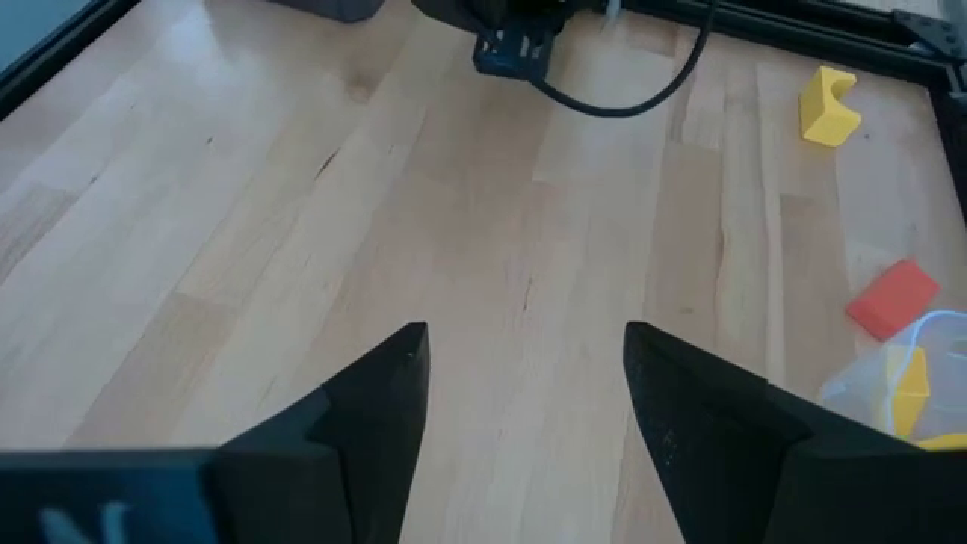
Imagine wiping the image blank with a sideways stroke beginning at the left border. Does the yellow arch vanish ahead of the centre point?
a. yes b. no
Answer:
b.
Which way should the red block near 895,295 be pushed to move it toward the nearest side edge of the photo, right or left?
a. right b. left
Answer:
a.
